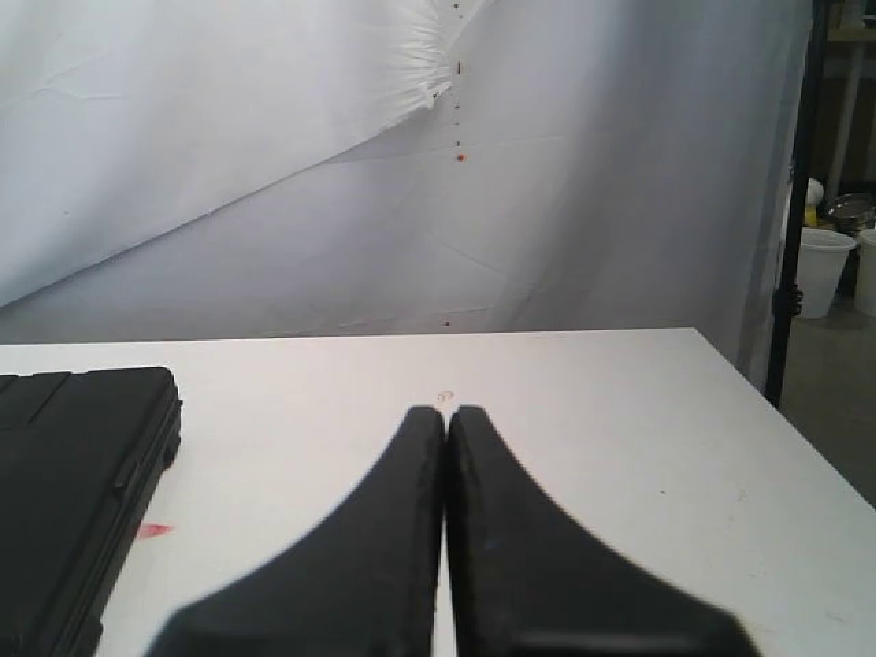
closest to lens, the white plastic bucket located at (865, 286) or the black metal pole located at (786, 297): The black metal pole.
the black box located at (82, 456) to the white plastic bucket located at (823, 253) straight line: 2.83 m.
